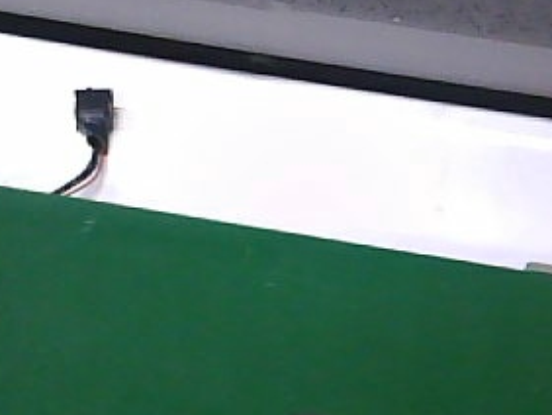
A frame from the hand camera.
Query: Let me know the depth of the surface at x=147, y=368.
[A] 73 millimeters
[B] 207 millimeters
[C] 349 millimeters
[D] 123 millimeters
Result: C
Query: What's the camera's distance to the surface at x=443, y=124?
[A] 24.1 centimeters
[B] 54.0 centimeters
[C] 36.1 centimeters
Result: B
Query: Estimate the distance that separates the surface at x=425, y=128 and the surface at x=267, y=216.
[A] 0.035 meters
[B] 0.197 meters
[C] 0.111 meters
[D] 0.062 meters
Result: C
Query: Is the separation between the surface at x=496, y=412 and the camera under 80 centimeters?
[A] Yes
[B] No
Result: A
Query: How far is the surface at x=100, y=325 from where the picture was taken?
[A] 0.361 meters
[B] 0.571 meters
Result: A
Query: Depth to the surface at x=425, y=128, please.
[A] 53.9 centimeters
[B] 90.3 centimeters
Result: A
